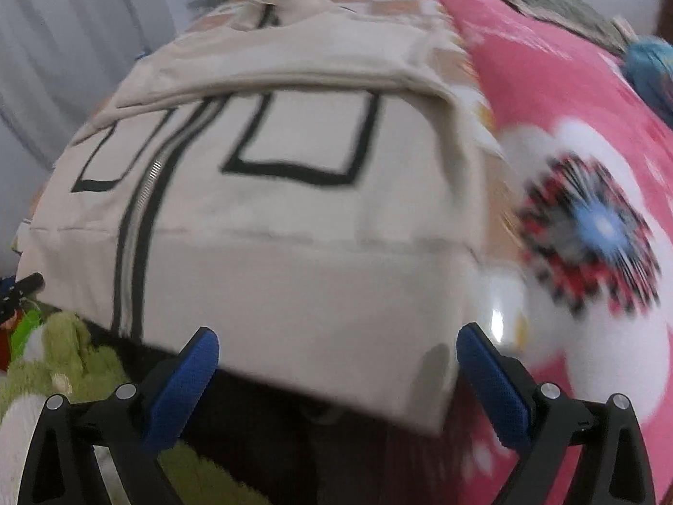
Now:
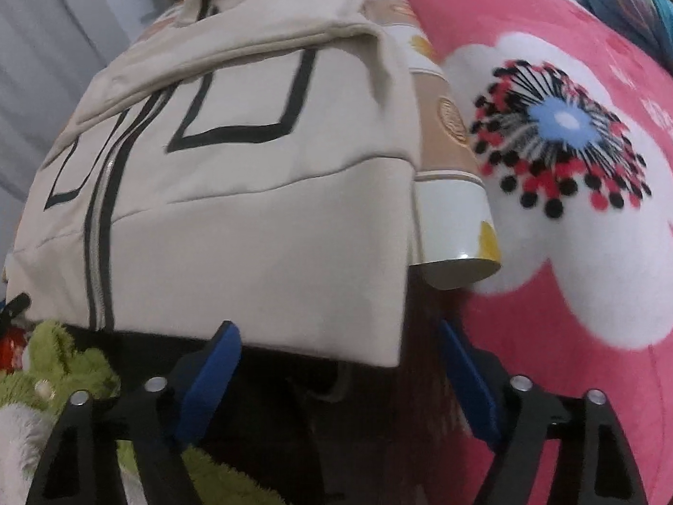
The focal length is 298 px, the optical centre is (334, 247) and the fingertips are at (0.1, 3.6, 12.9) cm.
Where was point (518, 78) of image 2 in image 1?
[570, 174]
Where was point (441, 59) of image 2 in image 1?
[500, 133]
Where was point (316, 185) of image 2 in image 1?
[380, 257]
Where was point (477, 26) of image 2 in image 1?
[537, 104]
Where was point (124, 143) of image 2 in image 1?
[173, 148]
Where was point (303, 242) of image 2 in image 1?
[364, 310]
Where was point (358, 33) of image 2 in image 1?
[431, 93]
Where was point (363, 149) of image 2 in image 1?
[433, 232]
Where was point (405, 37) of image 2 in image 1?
[469, 103]
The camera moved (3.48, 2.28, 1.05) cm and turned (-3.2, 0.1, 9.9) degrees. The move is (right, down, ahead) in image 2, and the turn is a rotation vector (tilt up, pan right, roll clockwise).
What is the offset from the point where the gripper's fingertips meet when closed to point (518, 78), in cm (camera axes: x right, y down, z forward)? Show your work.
In image 1: (570, 174)
Lens distortion: too large to triangulate
Depth ≈ 14.8 cm
Right of the camera ≈ 12.4 cm
Down from the camera ≈ -11.4 cm
Offset = (right, down, depth) − fingertips = (12.4, -11.4, 14.8) − (0.1, 3.6, 12.9) = (12.3, -15.0, 1.9) cm
Between the fingers? no
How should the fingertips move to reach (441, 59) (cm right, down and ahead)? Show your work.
In image 1: (500, 133)
Lens distortion: too large to triangulate
Depth ≈ 20.5 cm
Right of the camera ≈ 9.1 cm
Down from the camera ≈ -16.0 cm
Offset = (right, down, depth) − fingertips = (9.1, -16.0, 20.5) − (0.1, 3.6, 12.9) = (9.0, -19.6, 7.6) cm
Between the fingers? no
